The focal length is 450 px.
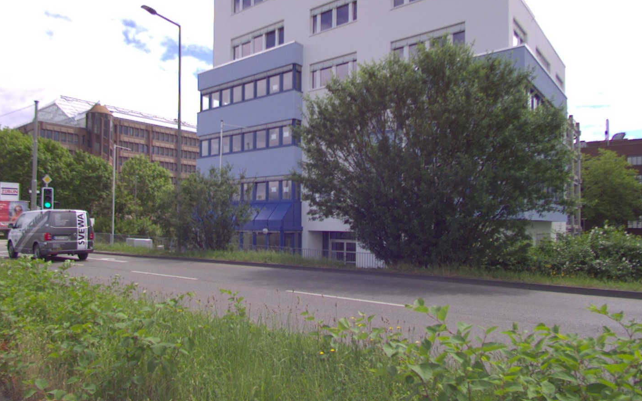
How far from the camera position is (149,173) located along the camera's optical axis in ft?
206

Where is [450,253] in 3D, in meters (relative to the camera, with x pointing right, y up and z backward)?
(3.42, -1.38, -12.44)

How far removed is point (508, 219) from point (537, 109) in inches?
109

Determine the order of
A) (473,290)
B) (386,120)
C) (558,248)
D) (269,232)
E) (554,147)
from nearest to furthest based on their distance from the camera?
(473,290) < (554,147) < (386,120) < (558,248) < (269,232)

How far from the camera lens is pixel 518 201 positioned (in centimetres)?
1211

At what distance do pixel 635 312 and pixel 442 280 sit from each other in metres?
4.01

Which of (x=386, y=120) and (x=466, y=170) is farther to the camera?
(x=386, y=120)

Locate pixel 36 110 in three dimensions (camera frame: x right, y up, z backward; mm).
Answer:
(-20206, 6252, -30398)

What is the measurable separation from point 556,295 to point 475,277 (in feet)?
6.05

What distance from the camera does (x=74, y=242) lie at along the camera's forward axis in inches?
584

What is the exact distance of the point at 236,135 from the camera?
33455mm

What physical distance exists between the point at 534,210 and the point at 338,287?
498 centimetres

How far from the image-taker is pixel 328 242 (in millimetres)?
31453

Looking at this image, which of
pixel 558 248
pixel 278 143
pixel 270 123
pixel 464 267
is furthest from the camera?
pixel 278 143

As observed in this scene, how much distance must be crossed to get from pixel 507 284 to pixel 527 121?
361cm

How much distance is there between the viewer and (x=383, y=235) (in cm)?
1268

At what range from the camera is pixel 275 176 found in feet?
101

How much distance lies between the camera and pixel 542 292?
989 cm

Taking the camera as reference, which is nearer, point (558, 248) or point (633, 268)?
point (633, 268)

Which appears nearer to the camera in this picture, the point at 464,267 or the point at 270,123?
the point at 464,267

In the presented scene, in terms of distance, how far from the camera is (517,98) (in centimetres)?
1125

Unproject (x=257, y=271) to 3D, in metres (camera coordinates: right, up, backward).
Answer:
(-1.94, -2.11, -13.60)

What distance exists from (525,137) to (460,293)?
13.6 ft
